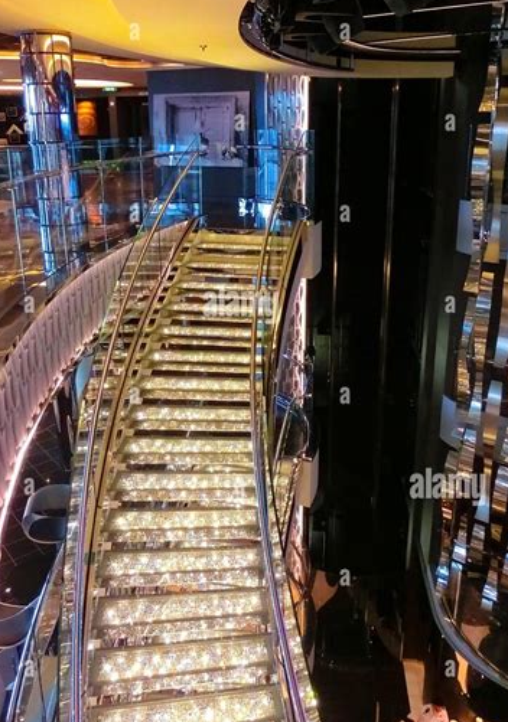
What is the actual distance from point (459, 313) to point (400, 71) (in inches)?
146

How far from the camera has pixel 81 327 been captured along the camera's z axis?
8.24 metres

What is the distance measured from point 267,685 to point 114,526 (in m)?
1.80

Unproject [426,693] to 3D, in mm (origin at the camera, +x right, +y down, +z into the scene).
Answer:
(2520, 4872, 9766)

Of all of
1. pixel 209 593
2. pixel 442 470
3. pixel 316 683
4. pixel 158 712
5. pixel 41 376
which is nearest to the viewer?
pixel 158 712

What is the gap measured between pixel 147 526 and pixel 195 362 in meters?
2.16

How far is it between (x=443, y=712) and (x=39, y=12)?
973 cm

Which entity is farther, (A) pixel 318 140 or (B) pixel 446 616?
(A) pixel 318 140

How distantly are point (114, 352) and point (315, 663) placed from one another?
7653 mm

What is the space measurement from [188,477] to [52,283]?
9.36 ft

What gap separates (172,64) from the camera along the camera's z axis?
11123 millimetres

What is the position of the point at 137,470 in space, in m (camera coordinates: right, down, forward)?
(-1.08, 1.02, 6.07)

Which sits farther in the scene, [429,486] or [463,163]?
[429,486]

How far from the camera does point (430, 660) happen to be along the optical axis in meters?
9.59

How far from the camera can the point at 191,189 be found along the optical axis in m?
9.55

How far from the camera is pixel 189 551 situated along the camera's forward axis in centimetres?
546

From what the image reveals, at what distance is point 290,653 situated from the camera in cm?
415

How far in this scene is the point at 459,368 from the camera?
21.7 ft

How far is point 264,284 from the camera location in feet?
24.7

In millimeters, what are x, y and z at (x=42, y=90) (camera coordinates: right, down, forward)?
(-2442, -3134, 7360)

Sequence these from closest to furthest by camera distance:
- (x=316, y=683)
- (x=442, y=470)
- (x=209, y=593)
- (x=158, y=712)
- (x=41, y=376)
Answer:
(x=158, y=712)
(x=209, y=593)
(x=41, y=376)
(x=442, y=470)
(x=316, y=683)

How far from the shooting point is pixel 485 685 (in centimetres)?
805

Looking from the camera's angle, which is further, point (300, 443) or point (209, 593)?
point (300, 443)
